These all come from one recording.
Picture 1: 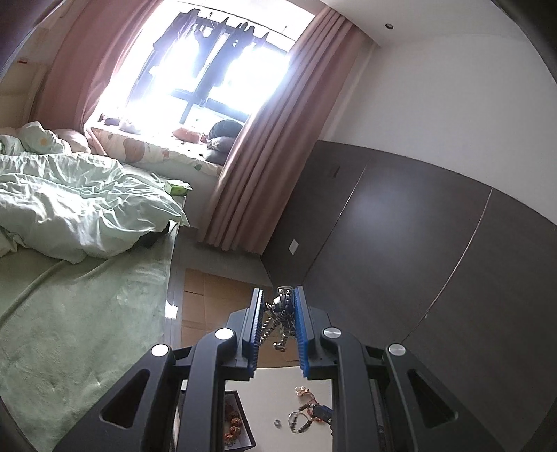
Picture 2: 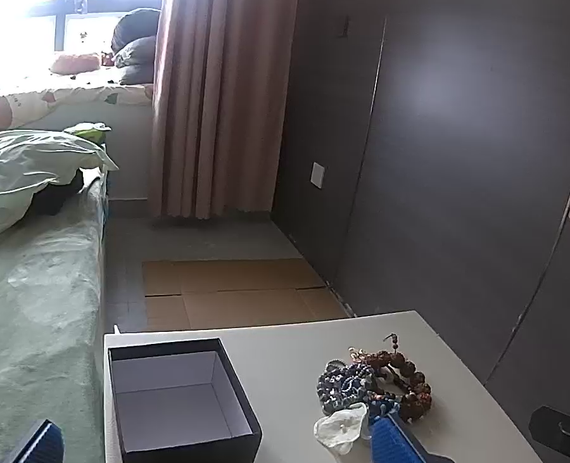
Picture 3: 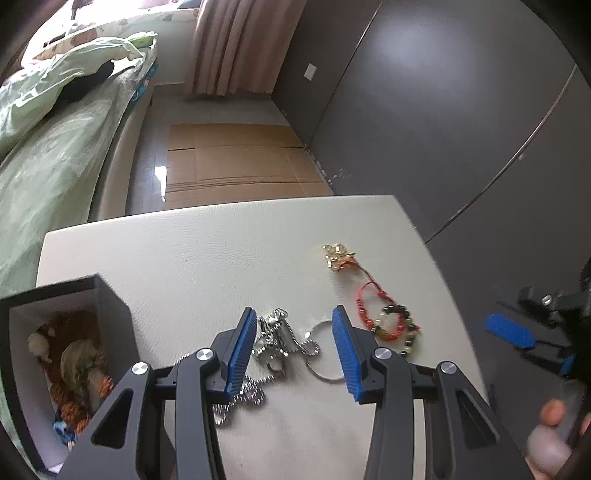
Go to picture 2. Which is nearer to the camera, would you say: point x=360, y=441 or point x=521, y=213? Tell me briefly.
That would be point x=360, y=441.
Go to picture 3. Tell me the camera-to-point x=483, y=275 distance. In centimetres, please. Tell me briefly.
Estimated at 44.6 cm.
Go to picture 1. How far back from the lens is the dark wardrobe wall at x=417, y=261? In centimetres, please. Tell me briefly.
I'd say 72.7 cm.
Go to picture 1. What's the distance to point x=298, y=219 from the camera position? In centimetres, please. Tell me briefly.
159.7 cm or so.
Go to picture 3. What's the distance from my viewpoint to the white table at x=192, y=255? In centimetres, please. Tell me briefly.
The white table at x=192, y=255 sits about 17.1 cm away.
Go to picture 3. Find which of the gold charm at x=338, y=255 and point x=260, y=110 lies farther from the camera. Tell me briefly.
point x=260, y=110
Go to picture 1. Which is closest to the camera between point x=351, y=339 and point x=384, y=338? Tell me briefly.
Point x=351, y=339 sits closer.
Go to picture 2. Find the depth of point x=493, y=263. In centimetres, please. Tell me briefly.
80.8 cm or so.
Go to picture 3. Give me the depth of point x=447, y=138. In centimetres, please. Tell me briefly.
46.6 cm from the camera.
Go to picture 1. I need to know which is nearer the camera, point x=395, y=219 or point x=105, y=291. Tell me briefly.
Point x=105, y=291, I think.
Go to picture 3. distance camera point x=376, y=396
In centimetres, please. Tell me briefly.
Roughly 6.4 cm from the viewpoint.
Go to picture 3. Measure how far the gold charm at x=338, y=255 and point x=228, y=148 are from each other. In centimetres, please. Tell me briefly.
Close to 93.0 cm.
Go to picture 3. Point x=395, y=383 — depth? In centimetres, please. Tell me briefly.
It's roughly 6.2 cm from the lens.
